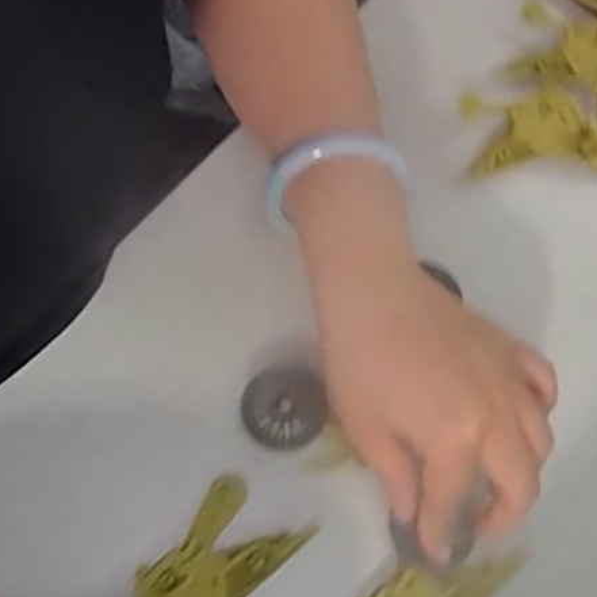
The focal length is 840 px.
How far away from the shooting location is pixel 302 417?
0.375 m

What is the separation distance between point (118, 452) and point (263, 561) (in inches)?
3.11

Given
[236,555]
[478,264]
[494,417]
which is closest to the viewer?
[494,417]

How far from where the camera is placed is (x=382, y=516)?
0.370 m

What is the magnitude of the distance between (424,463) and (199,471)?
0.103m

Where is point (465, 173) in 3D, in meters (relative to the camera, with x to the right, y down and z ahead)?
(0.089, -0.067, 0.438)

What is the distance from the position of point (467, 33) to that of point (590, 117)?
8.5cm

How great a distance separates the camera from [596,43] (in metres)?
0.442

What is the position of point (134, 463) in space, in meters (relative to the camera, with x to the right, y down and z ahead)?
(-0.071, 0.071, 0.378)

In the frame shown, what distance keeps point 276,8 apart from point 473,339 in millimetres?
164

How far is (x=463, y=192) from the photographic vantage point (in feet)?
1.439

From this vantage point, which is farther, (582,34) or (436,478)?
(582,34)

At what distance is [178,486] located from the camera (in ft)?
1.229

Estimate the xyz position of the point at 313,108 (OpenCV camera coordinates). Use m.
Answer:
(0.006, -0.082, 0.358)

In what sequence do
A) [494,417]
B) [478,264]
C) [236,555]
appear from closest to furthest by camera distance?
[494,417], [236,555], [478,264]

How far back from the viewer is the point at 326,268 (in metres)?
0.341

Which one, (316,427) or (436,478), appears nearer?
(436,478)

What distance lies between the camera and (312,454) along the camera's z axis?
1.227 ft

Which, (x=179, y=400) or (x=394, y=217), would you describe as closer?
(x=394, y=217)

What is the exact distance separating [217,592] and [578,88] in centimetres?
30.7

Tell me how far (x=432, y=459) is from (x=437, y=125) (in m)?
0.202

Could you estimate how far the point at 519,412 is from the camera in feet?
1.115

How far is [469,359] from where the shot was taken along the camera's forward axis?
33.2 centimetres
